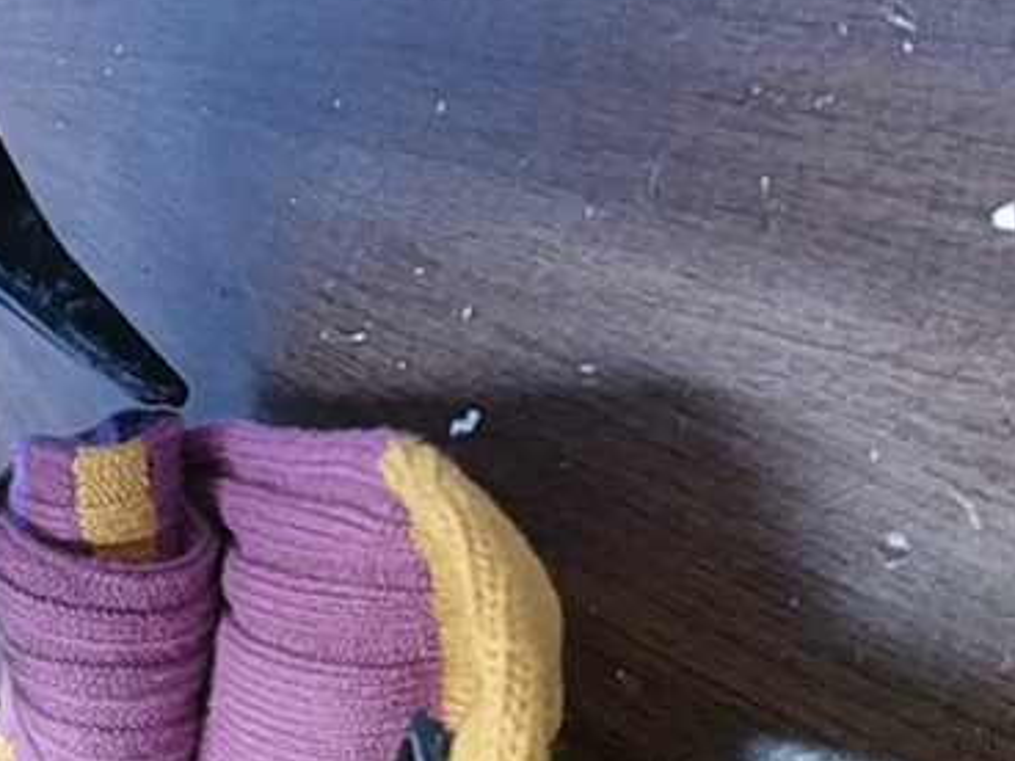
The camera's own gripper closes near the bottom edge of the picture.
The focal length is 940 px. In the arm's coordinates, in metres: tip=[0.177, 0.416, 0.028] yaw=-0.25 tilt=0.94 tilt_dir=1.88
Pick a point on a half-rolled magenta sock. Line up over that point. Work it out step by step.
Half-rolled magenta sock: at (97, 555)
Where the gripper would land: (554, 737)
Offset right in the picture ~ -0.052 m
Offset up in the picture ~ 0.023 m
Picture right, in the arm's axes = (cos(yaw), sin(yaw)) = (cos(-0.25), sin(-0.25)) = (0.969, -0.247)
Picture up, in the arm's axes = (-sin(yaw), cos(yaw)) = (0.247, 0.969)
Move = offset right * picture right + offset up * picture up = -0.052 * (0.969, -0.247) + 0.023 * (0.247, 0.969) = (-0.045, 0.035) m
New position = tip + move = (0.177, 0.416) + (-0.045, 0.035) = (0.132, 0.451) m
Distance to move = sqrt((-0.045)**2 + 0.035**2) = 0.057 m
Already lined up (within 0.02 m)? 0.057 >= 0.02, so no
